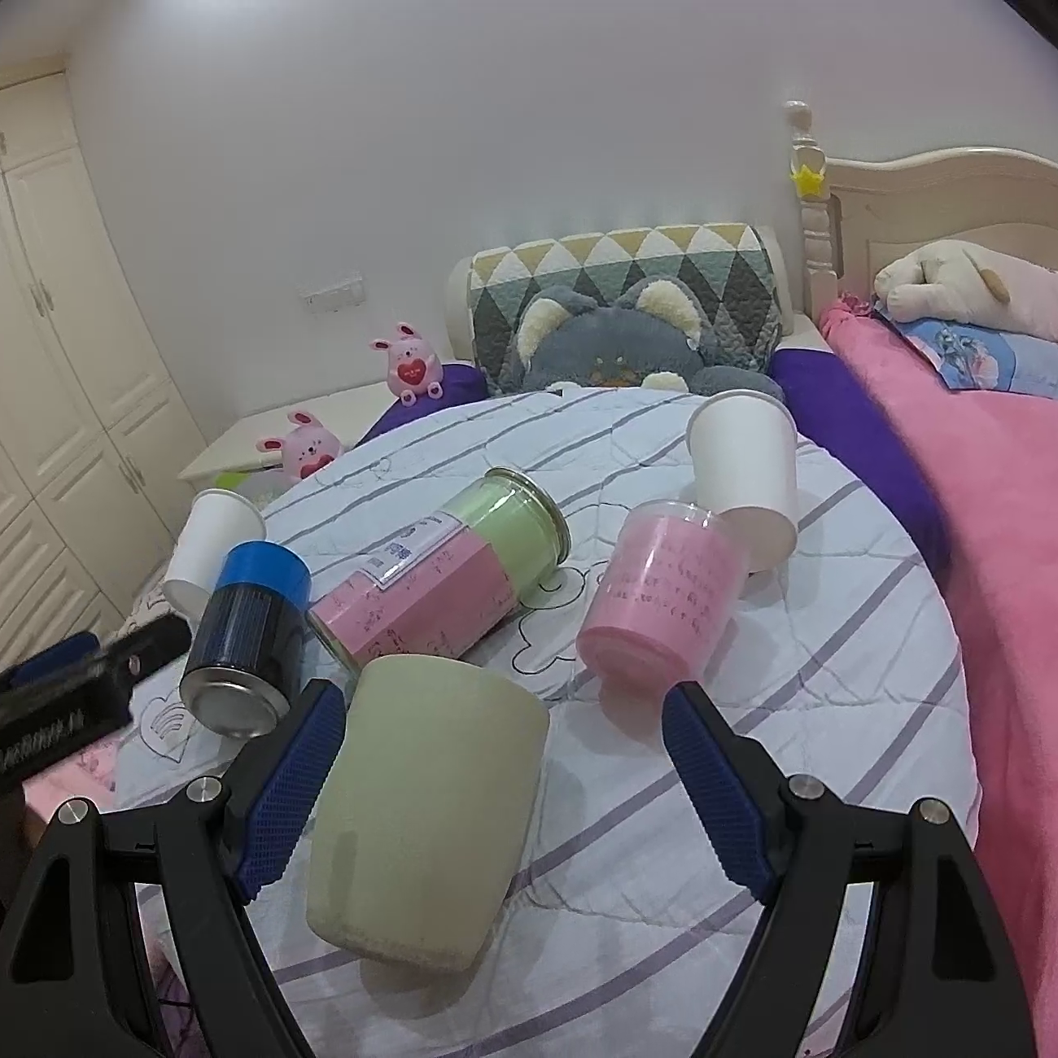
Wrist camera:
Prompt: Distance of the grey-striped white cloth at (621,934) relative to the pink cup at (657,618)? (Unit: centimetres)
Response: 12.2 centimetres

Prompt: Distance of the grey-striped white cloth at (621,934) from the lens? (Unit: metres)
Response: 0.139 metres

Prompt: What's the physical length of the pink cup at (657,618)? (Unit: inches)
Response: 3.4 inches

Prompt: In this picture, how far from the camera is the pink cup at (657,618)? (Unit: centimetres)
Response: 18.5 centimetres

